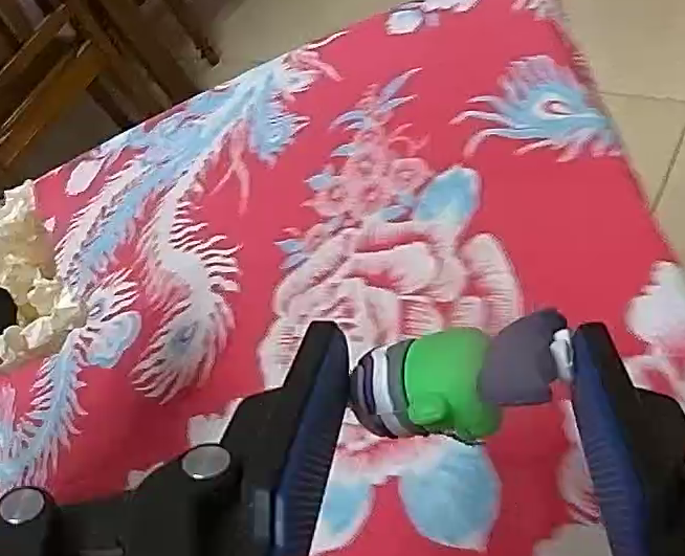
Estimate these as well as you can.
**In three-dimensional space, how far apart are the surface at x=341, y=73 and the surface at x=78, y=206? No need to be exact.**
215 mm

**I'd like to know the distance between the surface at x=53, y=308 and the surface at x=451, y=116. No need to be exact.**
202 mm

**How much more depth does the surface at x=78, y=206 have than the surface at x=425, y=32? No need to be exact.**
80 mm

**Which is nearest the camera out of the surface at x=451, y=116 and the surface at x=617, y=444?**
the surface at x=617, y=444

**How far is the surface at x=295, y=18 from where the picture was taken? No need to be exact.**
1664 mm

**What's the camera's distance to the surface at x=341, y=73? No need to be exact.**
370 mm

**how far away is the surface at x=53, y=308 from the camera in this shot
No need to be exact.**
216 mm

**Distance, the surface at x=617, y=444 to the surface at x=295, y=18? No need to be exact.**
1750 mm

